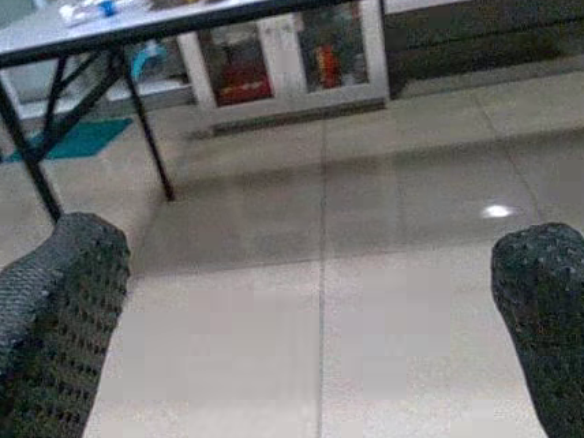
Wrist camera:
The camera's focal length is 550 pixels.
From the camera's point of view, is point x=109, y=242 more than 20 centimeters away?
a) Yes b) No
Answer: b) No
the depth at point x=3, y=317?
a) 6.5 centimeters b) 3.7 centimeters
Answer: a) 6.5 centimeters
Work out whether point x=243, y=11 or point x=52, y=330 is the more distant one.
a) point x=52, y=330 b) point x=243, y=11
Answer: b) point x=243, y=11
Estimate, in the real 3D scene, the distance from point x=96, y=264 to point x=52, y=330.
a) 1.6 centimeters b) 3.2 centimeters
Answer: a) 1.6 centimeters
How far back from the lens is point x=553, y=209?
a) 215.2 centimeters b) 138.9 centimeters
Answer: b) 138.9 centimeters
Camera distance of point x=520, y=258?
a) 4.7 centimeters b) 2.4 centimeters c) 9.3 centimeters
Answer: c) 9.3 centimeters
